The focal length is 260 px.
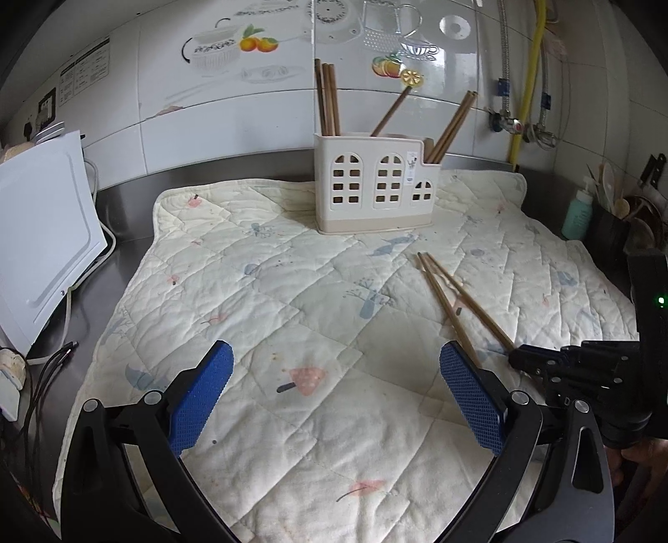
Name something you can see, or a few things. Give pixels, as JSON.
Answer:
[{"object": "white appliance", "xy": [38, 247]}, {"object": "dark utensil pot", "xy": [614, 234]}, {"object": "teal bottle", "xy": [578, 211]}]

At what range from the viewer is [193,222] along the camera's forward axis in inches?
15.49

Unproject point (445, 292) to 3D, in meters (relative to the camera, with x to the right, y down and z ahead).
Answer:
(0.119, 0.024, 0.263)

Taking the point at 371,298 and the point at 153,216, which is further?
the point at 153,216

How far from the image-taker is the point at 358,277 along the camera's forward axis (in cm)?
28.5

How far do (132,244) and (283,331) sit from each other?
1.386 feet

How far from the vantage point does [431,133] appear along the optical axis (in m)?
0.42

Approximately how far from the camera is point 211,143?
372 millimetres

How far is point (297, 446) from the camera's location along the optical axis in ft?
0.44

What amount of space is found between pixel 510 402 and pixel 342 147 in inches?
12.59

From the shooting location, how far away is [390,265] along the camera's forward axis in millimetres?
305

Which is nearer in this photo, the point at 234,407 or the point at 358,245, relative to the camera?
the point at 234,407

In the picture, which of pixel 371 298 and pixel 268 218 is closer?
pixel 371 298

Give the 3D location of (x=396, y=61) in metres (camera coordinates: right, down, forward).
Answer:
(0.106, -0.369, 0.335)

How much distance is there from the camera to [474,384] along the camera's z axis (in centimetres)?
7.6

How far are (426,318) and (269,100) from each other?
0.40m

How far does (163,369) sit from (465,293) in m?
0.31

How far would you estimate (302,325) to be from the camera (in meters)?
0.22
